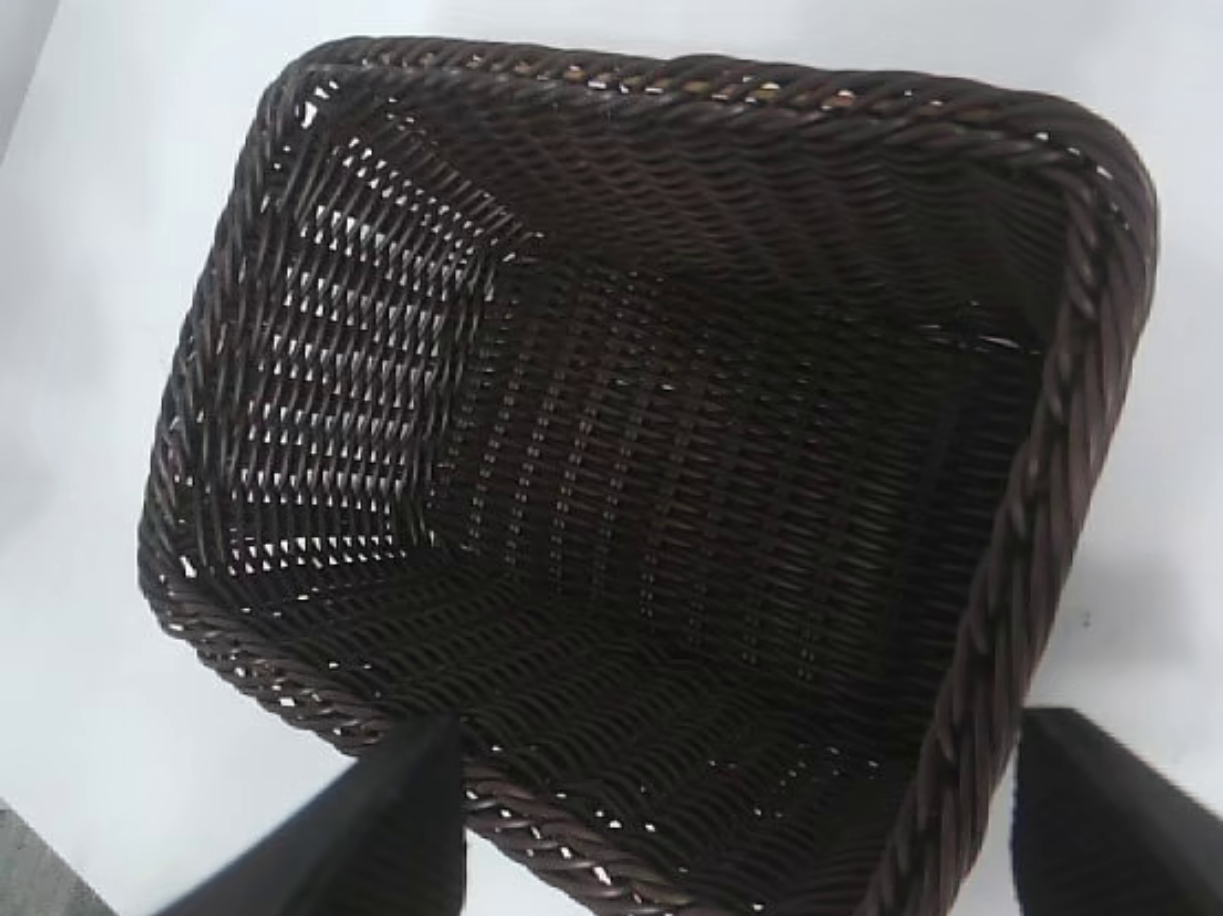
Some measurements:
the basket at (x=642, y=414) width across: 18.8 centimetres
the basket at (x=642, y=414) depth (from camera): 37.8 centimetres
